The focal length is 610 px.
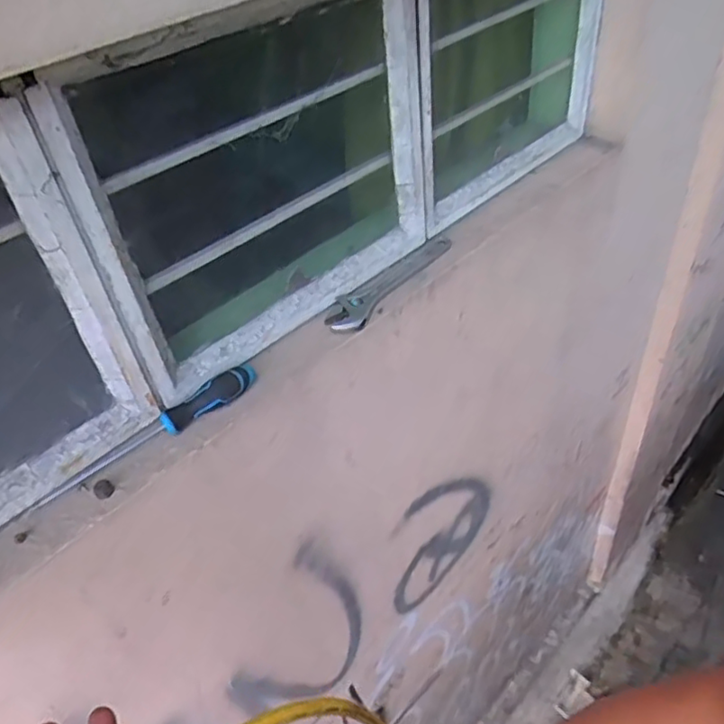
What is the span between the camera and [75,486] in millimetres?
627

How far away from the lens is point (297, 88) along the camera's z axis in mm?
664

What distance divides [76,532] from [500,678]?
221.3 centimetres

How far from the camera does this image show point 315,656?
3.626 feet

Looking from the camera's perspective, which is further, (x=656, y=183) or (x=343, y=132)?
(x=656, y=183)

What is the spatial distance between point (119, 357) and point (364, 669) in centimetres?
97.2

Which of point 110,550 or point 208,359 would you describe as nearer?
point 110,550

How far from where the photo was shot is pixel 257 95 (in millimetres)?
660

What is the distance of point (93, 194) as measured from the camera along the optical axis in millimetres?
532

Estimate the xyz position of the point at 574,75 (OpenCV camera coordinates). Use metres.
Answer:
(0.364, -0.492, 1.039)

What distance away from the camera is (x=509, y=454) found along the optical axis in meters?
1.31

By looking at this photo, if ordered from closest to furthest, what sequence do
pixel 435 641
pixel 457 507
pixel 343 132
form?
pixel 343 132
pixel 457 507
pixel 435 641

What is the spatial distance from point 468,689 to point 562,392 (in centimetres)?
111.4

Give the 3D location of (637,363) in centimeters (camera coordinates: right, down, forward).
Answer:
(78.0, 0.4, 173.5)

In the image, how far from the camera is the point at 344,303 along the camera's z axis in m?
0.80

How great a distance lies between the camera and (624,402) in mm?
1826

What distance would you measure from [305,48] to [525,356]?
0.91 meters

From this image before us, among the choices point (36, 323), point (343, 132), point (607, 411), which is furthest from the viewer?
point (607, 411)

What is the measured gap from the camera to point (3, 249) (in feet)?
1.71

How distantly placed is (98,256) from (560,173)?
782mm

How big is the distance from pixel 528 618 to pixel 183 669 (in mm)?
1649

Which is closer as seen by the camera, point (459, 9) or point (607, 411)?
point (459, 9)

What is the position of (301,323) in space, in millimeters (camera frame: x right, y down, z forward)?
(-77, -49, 782)
